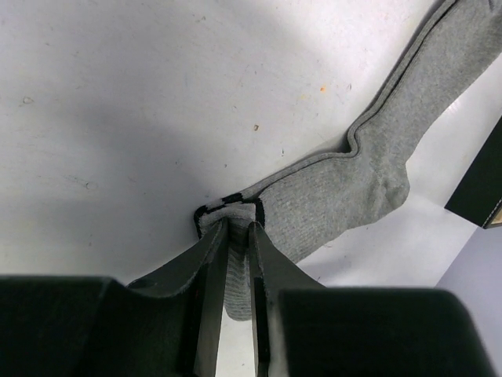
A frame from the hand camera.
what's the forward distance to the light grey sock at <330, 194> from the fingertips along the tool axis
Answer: About 4.1 centimetres, forward only.
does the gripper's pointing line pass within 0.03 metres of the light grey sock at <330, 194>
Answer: No.
